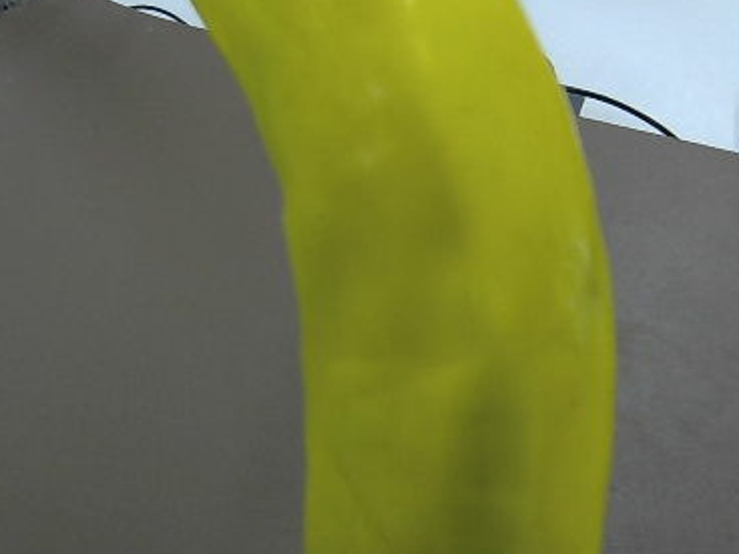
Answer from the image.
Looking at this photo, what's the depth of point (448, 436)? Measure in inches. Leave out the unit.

4.4

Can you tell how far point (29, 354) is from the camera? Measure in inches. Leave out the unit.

19.5

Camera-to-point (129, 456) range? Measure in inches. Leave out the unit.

18.3

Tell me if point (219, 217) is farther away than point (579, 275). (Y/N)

Y

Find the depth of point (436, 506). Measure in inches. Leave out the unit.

4.5

